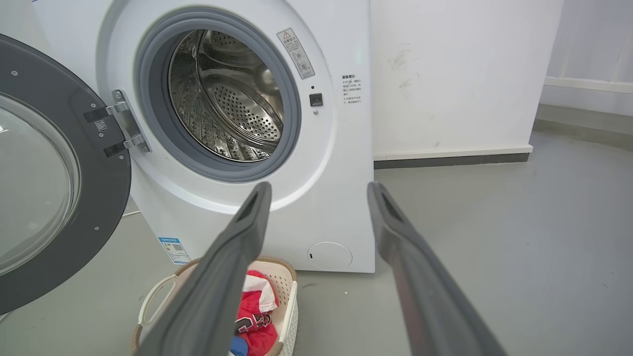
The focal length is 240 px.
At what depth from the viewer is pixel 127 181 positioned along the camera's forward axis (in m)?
0.52

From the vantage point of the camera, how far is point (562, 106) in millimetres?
1302

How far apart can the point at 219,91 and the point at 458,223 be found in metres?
0.93

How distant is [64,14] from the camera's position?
0.40 meters

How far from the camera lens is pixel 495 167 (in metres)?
1.02

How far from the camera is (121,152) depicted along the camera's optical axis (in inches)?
19.95

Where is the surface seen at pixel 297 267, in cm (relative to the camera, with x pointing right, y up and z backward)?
(-4.5, -25.5, -66.4)

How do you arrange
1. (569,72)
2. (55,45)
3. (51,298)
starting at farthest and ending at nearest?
(569,72), (51,298), (55,45)

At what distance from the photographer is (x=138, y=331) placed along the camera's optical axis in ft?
1.44

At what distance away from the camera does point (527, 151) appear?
99.0 centimetres

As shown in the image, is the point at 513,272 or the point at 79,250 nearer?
the point at 79,250

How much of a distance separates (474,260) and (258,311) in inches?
23.05

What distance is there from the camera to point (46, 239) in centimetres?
41.6

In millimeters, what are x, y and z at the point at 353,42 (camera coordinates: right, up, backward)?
(60, 203, -368)

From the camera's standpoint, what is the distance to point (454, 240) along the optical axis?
72.5 cm

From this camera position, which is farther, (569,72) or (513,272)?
(569,72)

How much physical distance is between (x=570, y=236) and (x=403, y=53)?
0.80 meters

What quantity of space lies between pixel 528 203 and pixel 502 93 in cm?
42.9

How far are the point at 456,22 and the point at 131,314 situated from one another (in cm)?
138.0

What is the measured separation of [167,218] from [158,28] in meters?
0.45

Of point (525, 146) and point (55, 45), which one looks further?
point (525, 146)

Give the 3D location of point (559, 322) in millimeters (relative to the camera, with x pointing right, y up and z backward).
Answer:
(532, -319, -487)

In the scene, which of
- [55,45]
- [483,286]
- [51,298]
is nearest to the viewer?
[55,45]
